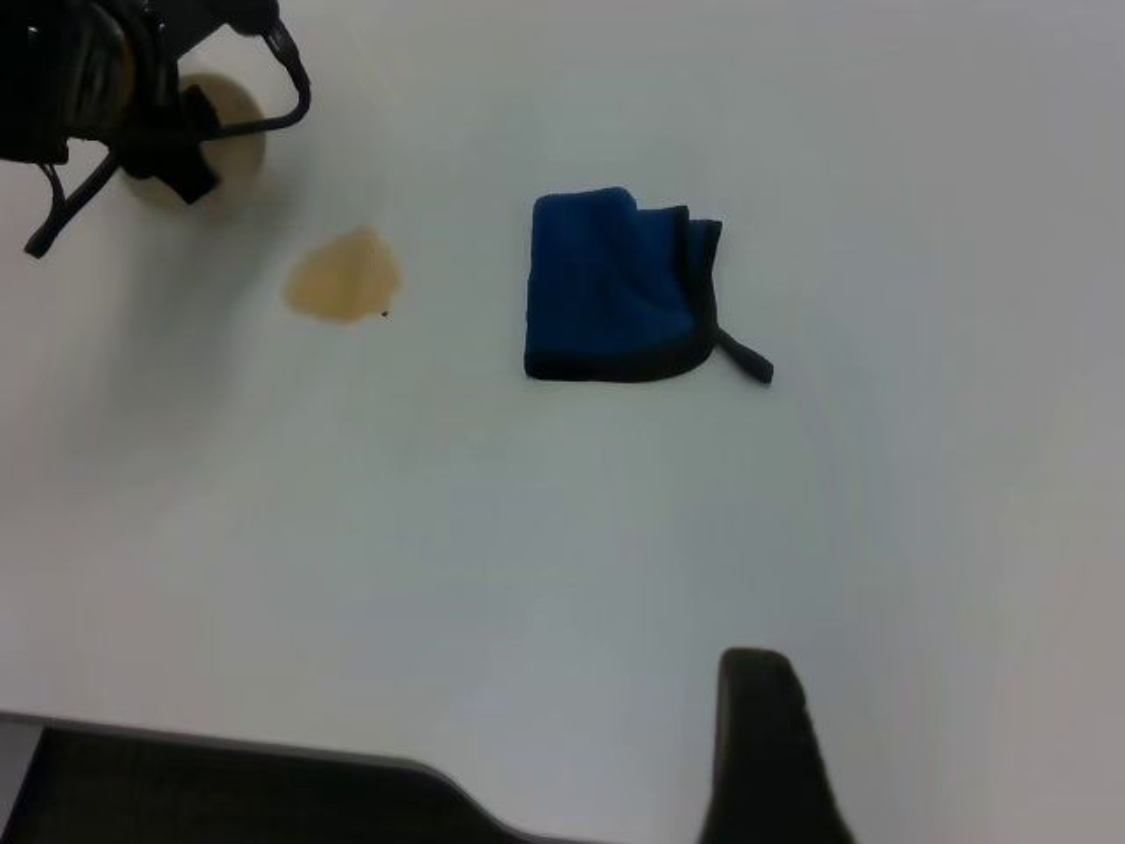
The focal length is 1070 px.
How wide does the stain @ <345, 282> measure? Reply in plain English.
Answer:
The stain @ <345, 282> is approximately 6.3 cm in width.
